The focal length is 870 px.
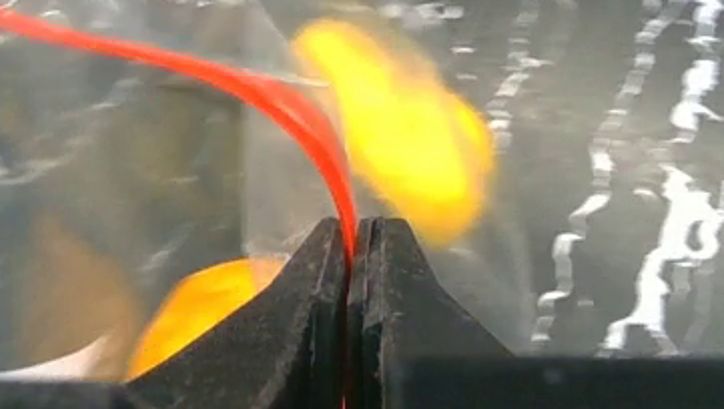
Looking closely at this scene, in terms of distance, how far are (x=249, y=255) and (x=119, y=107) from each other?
0.09 m

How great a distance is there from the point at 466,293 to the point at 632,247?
0.07 meters

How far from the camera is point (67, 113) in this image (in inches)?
15.17

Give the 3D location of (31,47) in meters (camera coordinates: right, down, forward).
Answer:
(-0.147, -0.070, 0.388)

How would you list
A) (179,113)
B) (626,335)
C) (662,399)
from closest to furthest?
(662,399), (626,335), (179,113)

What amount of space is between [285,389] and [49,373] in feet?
1.12

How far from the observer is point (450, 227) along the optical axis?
35.6 centimetres

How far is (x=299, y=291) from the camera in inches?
4.37

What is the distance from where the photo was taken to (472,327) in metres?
0.09

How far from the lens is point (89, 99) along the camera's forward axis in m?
0.38

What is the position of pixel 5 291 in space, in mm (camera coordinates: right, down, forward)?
(-156, 38, 392)

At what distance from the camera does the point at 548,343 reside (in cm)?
35.2

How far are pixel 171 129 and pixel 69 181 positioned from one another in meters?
0.05

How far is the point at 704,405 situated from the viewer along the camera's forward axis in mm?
33

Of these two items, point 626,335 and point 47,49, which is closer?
point 626,335

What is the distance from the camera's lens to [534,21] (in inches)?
13.75

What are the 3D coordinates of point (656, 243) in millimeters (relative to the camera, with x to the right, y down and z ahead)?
(118, 15, 344)

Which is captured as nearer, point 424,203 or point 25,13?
point 424,203

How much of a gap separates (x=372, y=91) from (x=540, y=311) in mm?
112

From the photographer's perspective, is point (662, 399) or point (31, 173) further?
point (31, 173)

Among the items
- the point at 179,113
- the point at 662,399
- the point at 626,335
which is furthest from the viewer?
the point at 179,113

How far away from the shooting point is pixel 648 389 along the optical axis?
0.111 feet

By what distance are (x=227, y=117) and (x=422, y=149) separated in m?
0.09
